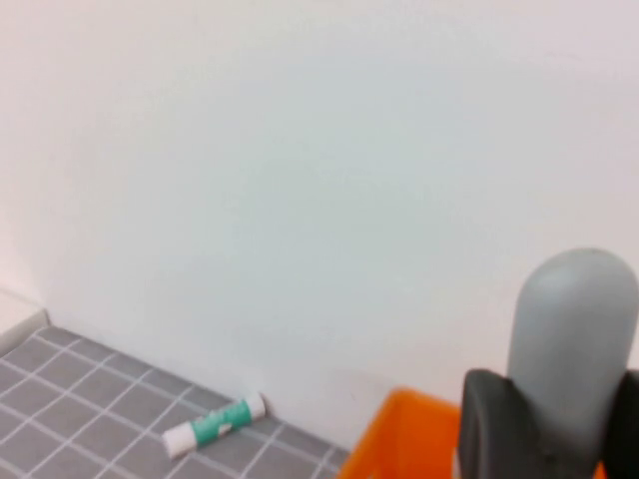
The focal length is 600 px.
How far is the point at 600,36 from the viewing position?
27.3 cm

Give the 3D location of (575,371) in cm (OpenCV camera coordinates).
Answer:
(4.8, 2.2, 11.3)

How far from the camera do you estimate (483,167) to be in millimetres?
328

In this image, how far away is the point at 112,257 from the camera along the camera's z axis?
551 mm

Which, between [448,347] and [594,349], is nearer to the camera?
[594,349]

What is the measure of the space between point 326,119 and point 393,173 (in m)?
0.052

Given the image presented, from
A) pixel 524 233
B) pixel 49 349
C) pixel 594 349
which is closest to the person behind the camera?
pixel 594 349

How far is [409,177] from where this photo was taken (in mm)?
354

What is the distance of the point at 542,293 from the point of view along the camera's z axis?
0.116 meters

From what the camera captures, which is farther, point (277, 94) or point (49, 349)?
point (49, 349)

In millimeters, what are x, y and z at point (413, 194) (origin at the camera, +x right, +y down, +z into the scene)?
(57, -35, 357)

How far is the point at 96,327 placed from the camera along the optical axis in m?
0.625

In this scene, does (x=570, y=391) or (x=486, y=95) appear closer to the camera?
(x=570, y=391)

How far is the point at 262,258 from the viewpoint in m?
0.450

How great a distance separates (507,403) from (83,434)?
0.503m

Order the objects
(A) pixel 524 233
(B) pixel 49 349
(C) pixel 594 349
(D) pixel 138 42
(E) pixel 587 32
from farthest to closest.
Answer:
(B) pixel 49 349 → (D) pixel 138 42 → (A) pixel 524 233 → (E) pixel 587 32 → (C) pixel 594 349

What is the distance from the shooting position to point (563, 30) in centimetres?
27.9

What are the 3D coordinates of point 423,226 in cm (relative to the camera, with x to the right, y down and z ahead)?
(6.4, -1.6, 36.4)

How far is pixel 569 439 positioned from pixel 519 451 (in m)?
0.037

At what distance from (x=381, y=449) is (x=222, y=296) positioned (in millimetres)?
200

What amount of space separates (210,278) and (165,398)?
0.144 meters

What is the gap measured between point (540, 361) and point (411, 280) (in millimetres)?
274

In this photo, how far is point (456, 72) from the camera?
313 mm
